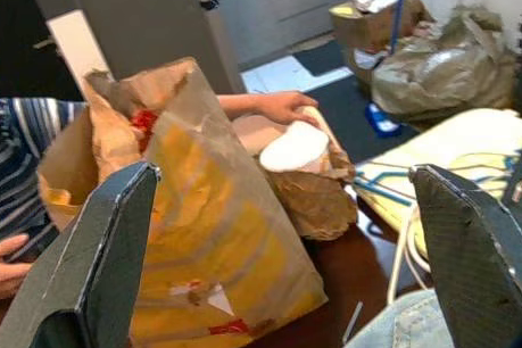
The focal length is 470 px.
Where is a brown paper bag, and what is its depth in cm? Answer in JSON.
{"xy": [229, 273], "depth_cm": 39.5}
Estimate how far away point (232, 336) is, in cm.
44.5
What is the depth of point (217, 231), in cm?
37.3
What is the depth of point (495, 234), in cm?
7.9
